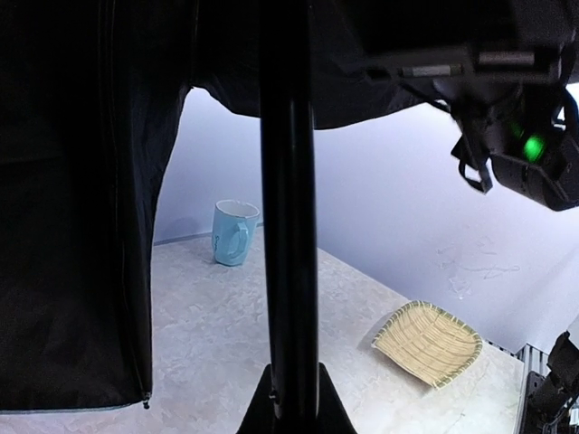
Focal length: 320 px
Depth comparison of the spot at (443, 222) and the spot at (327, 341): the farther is the spot at (443, 222).
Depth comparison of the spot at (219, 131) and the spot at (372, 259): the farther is the spot at (372, 259).
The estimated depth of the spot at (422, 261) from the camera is 69.5 cm.
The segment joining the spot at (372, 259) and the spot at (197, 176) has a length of 46.0 cm.
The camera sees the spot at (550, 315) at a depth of 51.0 cm.
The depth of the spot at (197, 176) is 65.7 cm.
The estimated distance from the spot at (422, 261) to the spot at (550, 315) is 33.7 cm.
